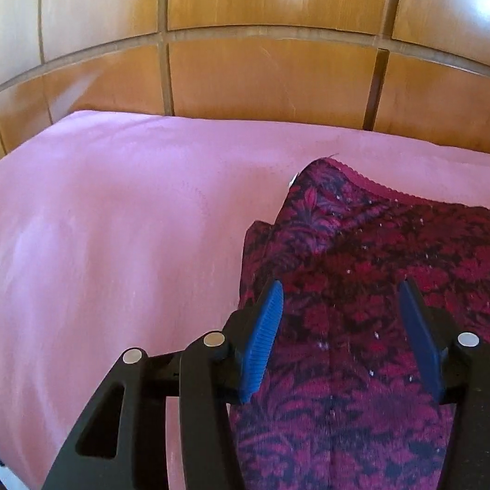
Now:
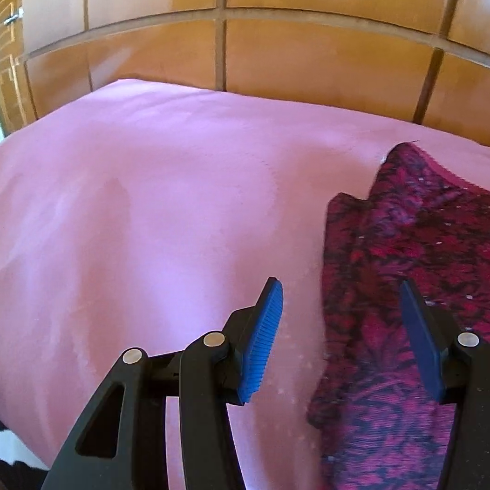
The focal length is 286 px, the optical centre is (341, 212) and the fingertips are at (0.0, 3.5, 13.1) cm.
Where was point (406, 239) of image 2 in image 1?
[310, 271]
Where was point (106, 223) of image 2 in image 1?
[58, 263]
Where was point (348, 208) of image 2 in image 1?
[260, 238]
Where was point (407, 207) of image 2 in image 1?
[316, 233]
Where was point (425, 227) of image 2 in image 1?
[337, 254]
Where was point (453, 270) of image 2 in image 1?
[361, 304]
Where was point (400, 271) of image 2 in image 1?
[294, 310]
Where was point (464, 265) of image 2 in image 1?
[375, 297]
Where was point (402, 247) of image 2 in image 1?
[302, 282]
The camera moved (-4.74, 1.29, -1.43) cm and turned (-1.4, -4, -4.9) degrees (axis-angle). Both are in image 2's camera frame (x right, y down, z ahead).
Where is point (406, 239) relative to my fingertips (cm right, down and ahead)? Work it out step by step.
In image 1: (310, 271)
Lens distortion: small
Without the rotation = (310, 271) rotated by (1.4, 4, 4.9) degrees = (326, 261)
Shift in x = 326 - 406 = -80 px
Pixels from centre = 326 - 341 = -15 px
Depth = (focal length * move right - pixels from centre * move ahead) / shift = (286 * (-4.74) - (-15) * (-1.43)) / (-80) = (-1355.64 - 21.45) / (-80) = -1377.09 / (-80) = 17.2 cm
Right of the camera = (x - centre x) * depth / focal length = (406 - 341) * 17.2 / 286 = 3.9 cm
Down from the camera = (y - centre y) * depth / focal length = (239 - 212) * 17.2 / 286 = 1.6 cm
Offset = (right, down, depth) - fingertips = (3.9, 1.6, 17.2) - (0.0, 3.5, 13.1) = (3.9, -1.9, 4.1) cm
Between the fingers? no
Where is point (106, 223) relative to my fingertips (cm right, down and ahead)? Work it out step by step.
In image 1: (58, 263)
Lens distortion: too large to triangulate
Depth by eye: about 20.8 cm
Right of the camera: about -22.8 cm
Down from the camera: about 1.1 cm
Offset = (right, down, depth) - fingertips = (-22.8, 1.1, 20.8) - (0.0, 3.5, 13.1) = (-22.8, -2.4, 7.7) cm
Between the fingers? no
